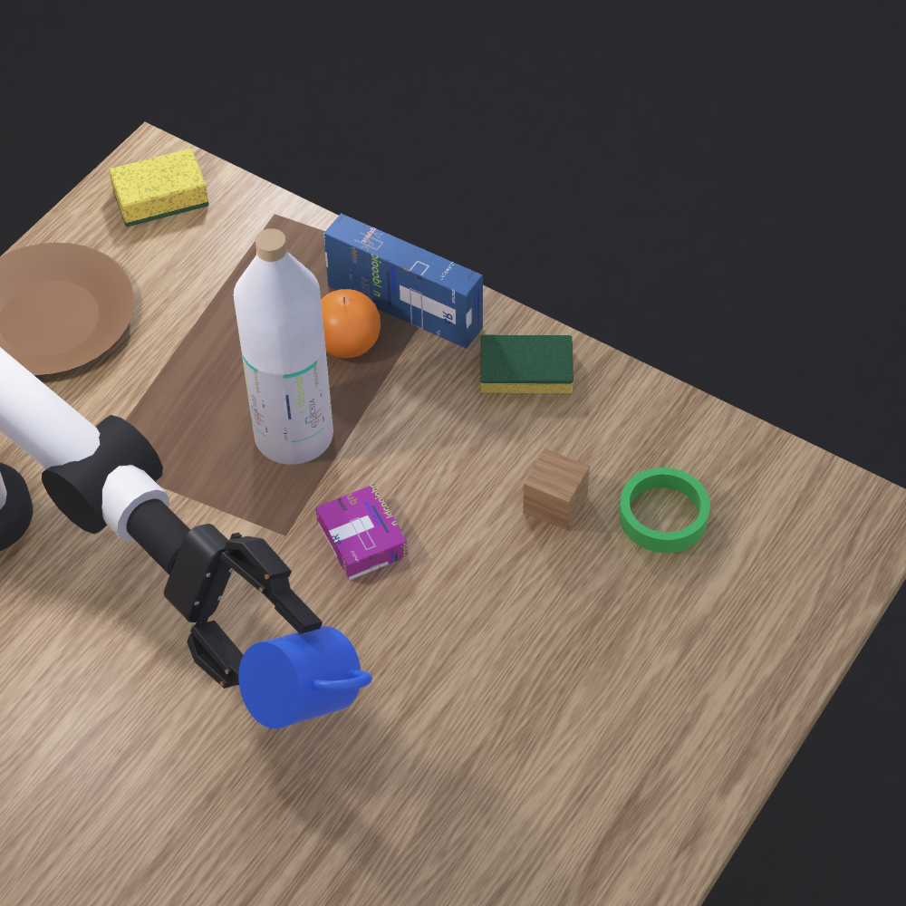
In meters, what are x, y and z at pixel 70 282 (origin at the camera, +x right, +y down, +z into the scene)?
(-0.451, -0.201, 2.350)

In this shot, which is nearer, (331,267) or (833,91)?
(331,267)

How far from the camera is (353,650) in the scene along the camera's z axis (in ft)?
6.012

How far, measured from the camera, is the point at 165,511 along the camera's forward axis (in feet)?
6.326

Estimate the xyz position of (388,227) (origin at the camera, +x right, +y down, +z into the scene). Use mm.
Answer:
(-110, -381, 3379)

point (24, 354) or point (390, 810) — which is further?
point (24, 354)

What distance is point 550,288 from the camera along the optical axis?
3292 mm

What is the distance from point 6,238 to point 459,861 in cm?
181.8

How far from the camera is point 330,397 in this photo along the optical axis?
2170 mm

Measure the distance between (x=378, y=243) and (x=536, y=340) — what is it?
211mm

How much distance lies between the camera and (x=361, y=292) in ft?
7.601

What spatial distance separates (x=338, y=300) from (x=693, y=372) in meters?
1.073

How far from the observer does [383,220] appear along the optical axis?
133.44 inches

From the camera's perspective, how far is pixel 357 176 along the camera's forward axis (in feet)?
11.332

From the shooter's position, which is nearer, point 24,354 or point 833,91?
point 24,354

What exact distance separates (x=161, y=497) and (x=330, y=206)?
1533 mm

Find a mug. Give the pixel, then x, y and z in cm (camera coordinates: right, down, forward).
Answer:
(300, 677), at (-13.6, 19.9, 177.6)

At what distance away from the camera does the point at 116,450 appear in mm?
1955
